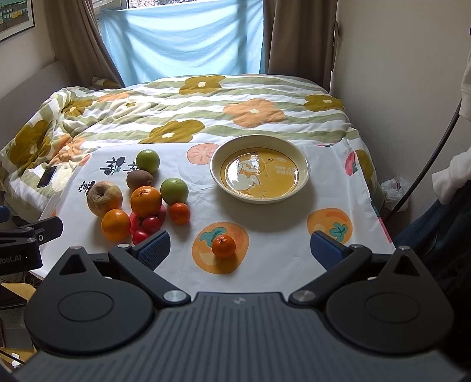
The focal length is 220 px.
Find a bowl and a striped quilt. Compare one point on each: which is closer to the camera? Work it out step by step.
Bowl: at (259, 169), depth ≈ 46.7 cm
Striped quilt: at (216, 109), depth ≈ 104.1 cm
Depths: 46.7 < 104.1
Closer: bowl
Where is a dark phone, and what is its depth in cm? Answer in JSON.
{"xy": [53, 169], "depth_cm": 78.3}
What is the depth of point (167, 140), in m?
0.864
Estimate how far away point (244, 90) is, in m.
1.174
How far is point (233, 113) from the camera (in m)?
1.007
